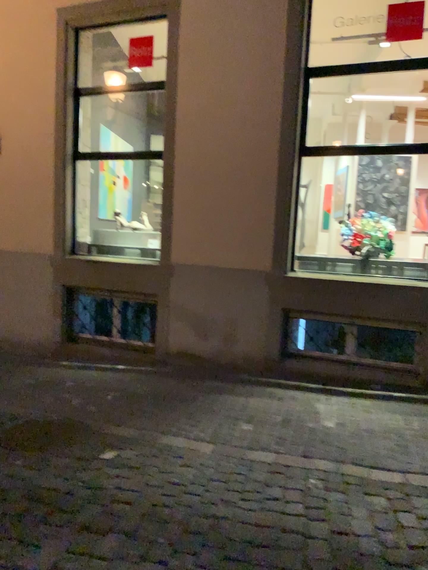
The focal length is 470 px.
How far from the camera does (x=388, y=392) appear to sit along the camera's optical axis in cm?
470

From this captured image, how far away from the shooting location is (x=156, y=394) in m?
4.84

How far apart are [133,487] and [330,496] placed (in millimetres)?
1182

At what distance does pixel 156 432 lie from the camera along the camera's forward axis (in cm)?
383

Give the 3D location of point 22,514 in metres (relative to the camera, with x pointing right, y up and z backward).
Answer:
(-1.05, -1.30, -2.60)

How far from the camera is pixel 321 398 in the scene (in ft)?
14.9

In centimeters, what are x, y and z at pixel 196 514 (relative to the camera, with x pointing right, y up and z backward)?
(-9, -129, -260)

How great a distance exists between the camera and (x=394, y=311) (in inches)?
193

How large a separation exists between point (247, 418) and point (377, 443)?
107 centimetres

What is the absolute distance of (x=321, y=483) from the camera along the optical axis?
9.77ft

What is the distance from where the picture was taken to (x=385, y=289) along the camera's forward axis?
4.88 m

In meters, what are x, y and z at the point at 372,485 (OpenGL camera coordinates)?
(0.99, -1.29, -2.95)

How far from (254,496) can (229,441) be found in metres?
0.84

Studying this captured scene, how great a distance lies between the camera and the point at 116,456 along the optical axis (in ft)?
11.1

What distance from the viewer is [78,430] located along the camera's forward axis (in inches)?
155
